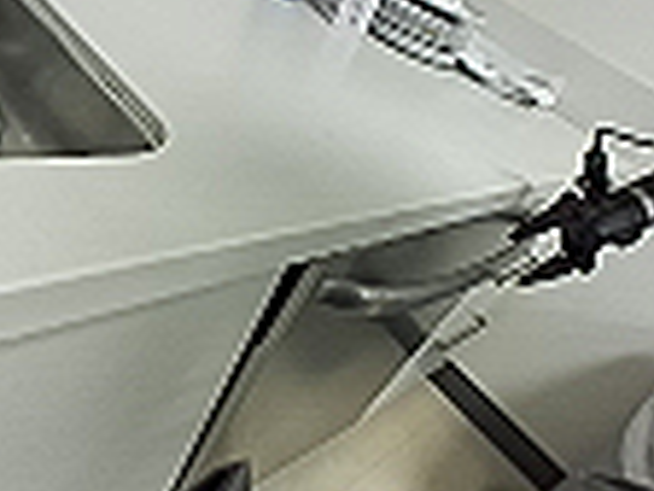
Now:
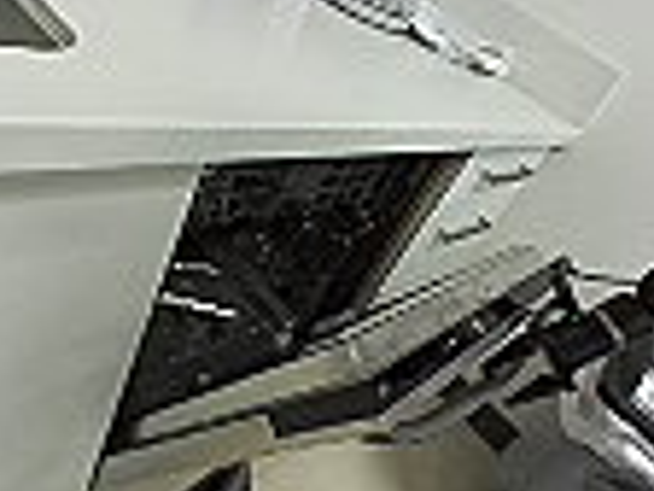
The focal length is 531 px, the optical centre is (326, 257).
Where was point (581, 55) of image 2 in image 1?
[634, 87]
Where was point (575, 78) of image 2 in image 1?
[627, 110]
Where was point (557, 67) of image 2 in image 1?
[609, 98]
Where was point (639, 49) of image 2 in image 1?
out of view
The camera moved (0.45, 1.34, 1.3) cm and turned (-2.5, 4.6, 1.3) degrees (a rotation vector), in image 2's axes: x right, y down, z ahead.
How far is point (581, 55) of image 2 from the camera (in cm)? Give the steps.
In image 1: (634, 87)
Lens distortion: small
With the camera's turn undone = (634, 87) rotated by (2.5, -4.6, -1.3) degrees = (579, 62)
Disparity in y = 62 - 55 = 7 px, too small to triangulate
Depth by eye ≈ 130.7 cm
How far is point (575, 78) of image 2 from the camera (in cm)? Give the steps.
In image 1: (627, 110)
Lens distortion: small
With the camera's turn undone = (627, 110) rotated by (2.5, -4.6, -1.3) degrees = (573, 85)
Disparity in y = 85 - 78 = 7 px, too small to triangulate
Depth by eye ≈ 132.4 cm
